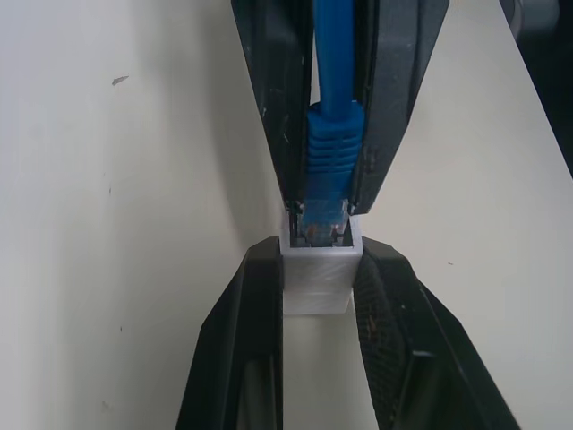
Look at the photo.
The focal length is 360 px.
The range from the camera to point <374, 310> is 7.3 centimeters.
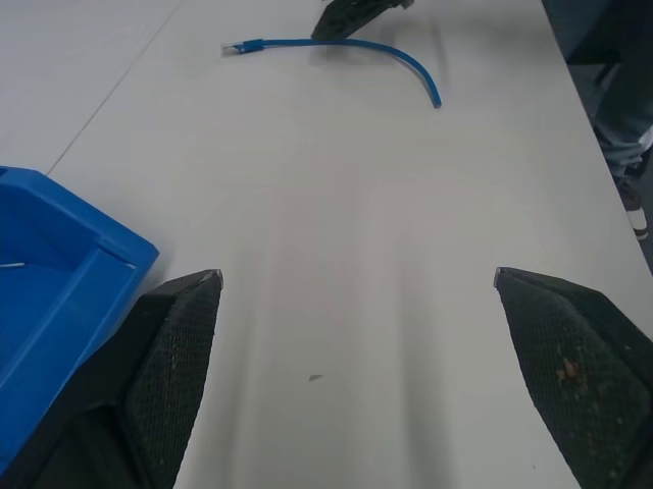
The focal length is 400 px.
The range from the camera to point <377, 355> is 19.4 centimeters.
